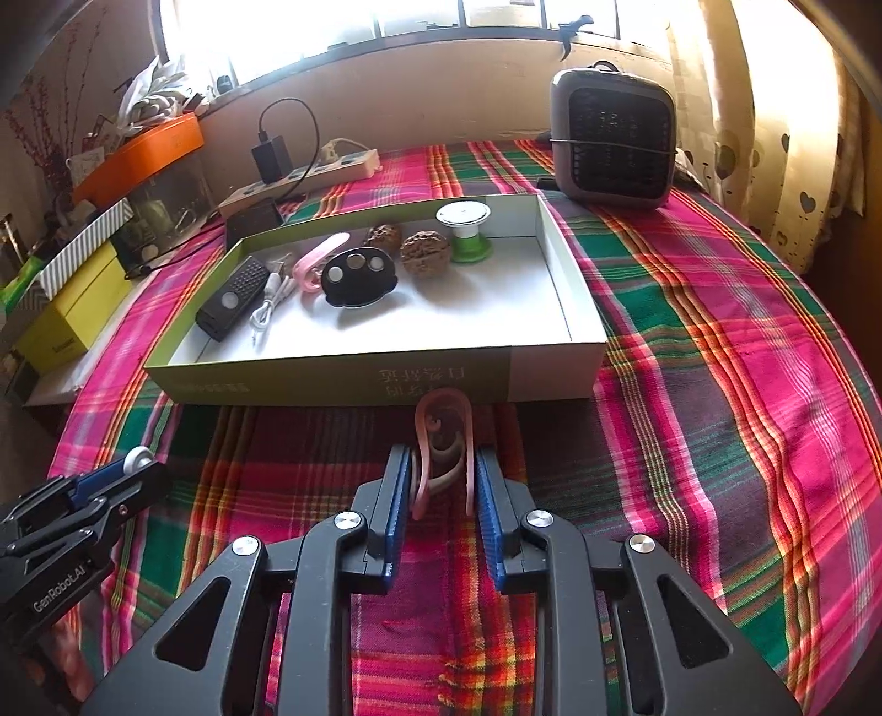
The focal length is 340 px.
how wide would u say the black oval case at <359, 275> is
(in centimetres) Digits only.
4.6
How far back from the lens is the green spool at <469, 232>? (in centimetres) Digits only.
20.4
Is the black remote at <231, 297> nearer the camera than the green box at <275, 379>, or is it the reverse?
green box
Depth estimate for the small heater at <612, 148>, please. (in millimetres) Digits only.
213
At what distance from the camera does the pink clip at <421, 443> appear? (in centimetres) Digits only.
11.8
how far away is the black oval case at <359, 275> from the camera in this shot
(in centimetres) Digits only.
19.6
